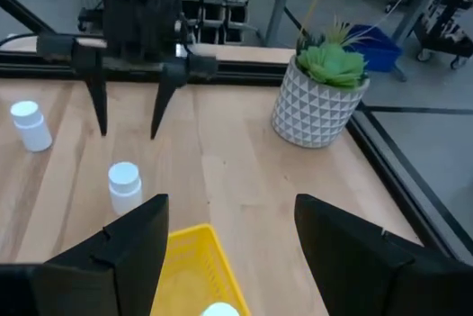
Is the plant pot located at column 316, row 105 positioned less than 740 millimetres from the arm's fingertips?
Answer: yes
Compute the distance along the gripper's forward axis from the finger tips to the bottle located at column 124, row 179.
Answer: approx. 213 millimetres
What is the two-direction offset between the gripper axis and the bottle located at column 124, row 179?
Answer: 103 millimetres left, 89 millimetres down
